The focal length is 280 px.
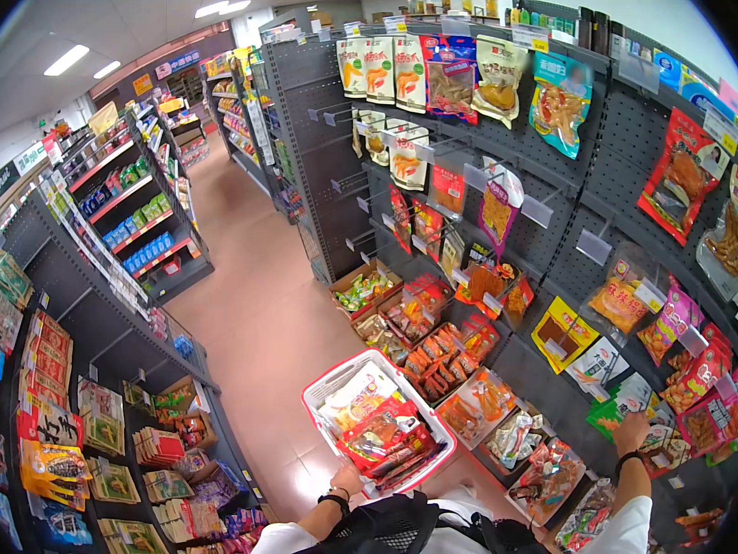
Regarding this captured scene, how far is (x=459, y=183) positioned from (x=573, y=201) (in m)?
0.306

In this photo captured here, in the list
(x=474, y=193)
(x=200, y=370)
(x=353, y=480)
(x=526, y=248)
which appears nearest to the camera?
(x=353, y=480)

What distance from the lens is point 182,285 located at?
195.1 centimetres

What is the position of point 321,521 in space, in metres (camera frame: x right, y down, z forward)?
(-0.080, 0.431, 0.358)

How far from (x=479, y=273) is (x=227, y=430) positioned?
1.433m

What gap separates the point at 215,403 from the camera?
1316 mm

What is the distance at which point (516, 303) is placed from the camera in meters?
0.811

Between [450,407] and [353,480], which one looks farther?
[450,407]

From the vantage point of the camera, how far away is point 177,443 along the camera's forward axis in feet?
2.835

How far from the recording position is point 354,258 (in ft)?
5.348

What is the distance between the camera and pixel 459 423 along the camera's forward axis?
1.096 m

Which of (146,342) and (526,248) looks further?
(146,342)

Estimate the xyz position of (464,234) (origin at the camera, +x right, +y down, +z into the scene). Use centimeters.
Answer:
(33.6, -15.0, 95.0)

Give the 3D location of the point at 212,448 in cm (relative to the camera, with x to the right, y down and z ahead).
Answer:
(-78.3, 86.5, 107.5)

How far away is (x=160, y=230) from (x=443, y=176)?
2011 millimetres

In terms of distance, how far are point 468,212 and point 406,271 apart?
605mm

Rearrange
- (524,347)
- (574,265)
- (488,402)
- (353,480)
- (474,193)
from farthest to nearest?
1. (488,402)
2. (524,347)
3. (474,193)
4. (574,265)
5. (353,480)

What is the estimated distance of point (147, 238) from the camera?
1.616m

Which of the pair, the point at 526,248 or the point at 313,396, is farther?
the point at 313,396

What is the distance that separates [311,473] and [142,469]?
0.853 meters

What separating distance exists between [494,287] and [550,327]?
24.0 cm

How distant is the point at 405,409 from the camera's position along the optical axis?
803 mm

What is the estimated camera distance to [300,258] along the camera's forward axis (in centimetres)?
200.8
